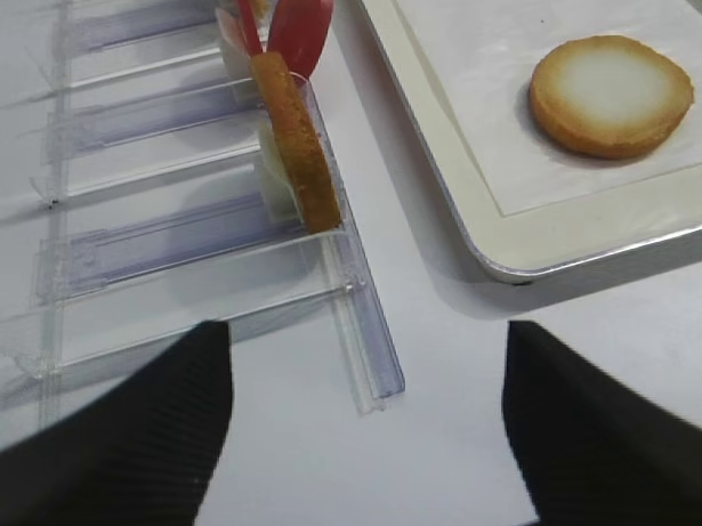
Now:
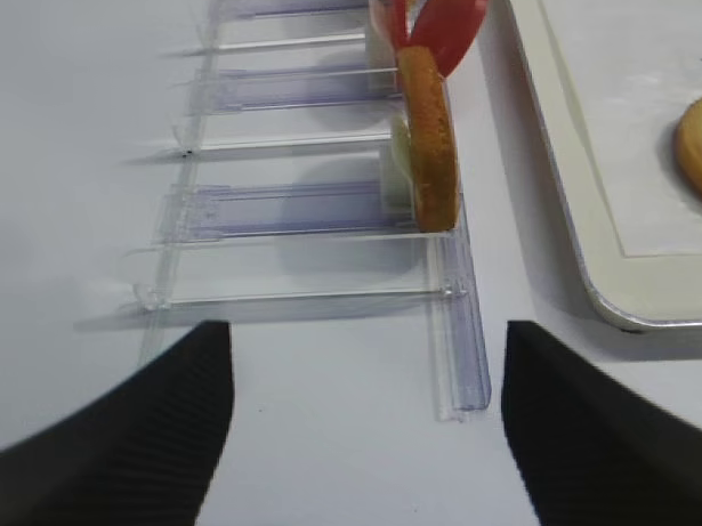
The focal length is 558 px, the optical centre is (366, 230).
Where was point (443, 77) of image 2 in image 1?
[304, 77]
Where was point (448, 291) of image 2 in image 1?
[348, 286]
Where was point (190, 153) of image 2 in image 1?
[55, 203]
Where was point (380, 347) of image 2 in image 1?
[292, 357]
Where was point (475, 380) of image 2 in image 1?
[389, 366]
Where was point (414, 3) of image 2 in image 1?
[267, 8]
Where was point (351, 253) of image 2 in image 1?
[246, 270]
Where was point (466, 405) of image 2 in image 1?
[384, 393]
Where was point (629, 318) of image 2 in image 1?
[515, 273]
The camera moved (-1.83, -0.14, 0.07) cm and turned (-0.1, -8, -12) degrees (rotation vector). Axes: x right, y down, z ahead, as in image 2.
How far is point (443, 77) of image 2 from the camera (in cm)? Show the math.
Match in image 1: (304, 77)
Lens distortion: small
With the camera's turn undone = (304, 77) rotated by (0.1, 8, 12) degrees = (415, 75)
Shift in x = 415 - 443 = -28 px
Pixels from centre = 415 - 366 = 49 px
Depth = (focal length * move right - pixels from centre * move ahead) / shift = (558 * (-1.83) - 49 * 0.07) / (-28) = (-1021.14 - 3.43) / (-28) = -1024.57 / (-28) = 36.6 cm
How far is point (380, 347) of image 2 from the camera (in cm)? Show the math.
Match in image 1: (292, 357)
Lens distortion: small
With the camera's turn undone = (292, 357) rotated by (0.1, 8, 12) degrees = (345, 345)
Shift in x = 345 - 380 = -35 px
Pixels from centre = 345 - 366 = -21 px
Depth = (focal length * move right - pixels from centre * move ahead) / shift = (558 * (-1.83) - (-21) * 0.07) / (-35) = (-1021.14 - (-1.47)) / (-35) = -1019.67 / (-35) = 29.1 cm
